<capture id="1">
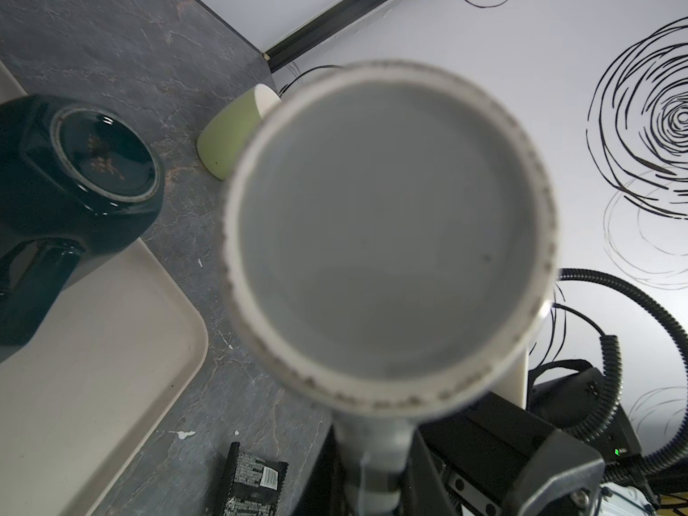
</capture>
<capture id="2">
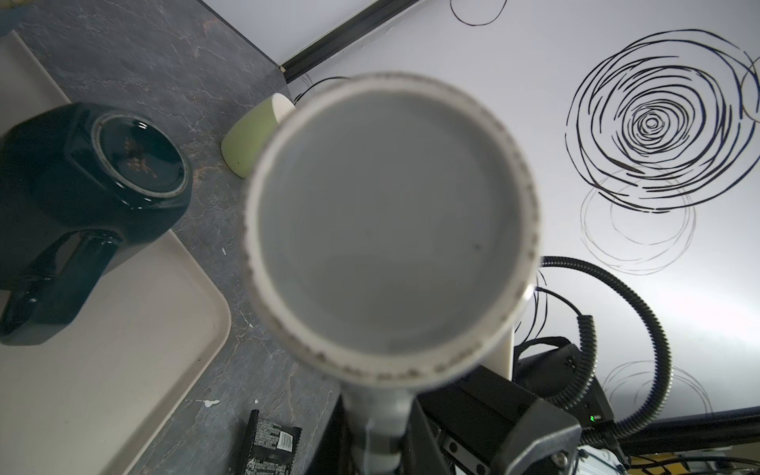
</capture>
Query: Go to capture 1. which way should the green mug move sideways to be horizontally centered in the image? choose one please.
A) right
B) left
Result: A
